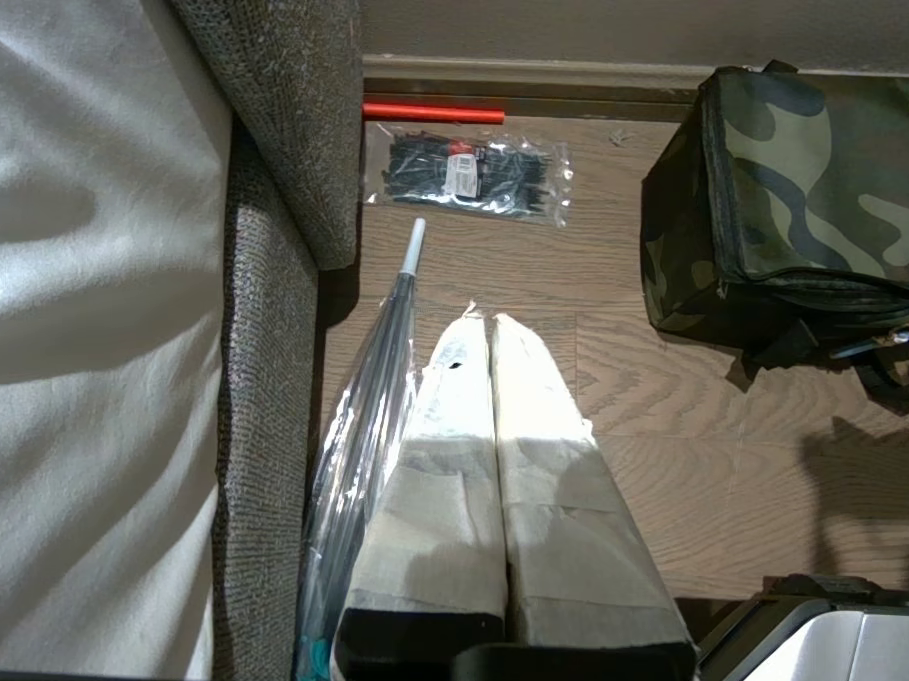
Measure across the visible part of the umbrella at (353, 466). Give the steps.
Physical span ≈ 46.8 cm
Opposite edges: (294, 675), (424, 222)
Apparent span = √((424 - 294)² + (675 - 222)²) = 471 px
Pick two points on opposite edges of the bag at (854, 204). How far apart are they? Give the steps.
Physical span ≈ 25.5 cm
Opposite edges: (845, 358), (863, 77)
Apparent span = √((863 - 845)² + (358 - 77)²) = 282 px
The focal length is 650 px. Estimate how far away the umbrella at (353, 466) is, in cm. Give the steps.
Depth = focal length · physical span / apparent span = 650 · 46.8 / 471 = 64.6 cm
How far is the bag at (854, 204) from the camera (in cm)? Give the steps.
Depth = focal length · physical span / apparent span = 650 · 25.5 / 282 = 58.8 cm
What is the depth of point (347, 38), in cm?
48.3
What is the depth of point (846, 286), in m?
0.532
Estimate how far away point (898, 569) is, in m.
0.635
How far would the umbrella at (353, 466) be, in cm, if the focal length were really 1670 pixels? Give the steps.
Depth = focal length · physical span / apparent span = 1670 · 46.8 / 471 = 165.9 cm
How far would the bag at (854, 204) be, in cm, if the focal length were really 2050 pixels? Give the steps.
Depth = focal length · physical span / apparent span = 2050 · 25.5 / 282 = 185.4 cm
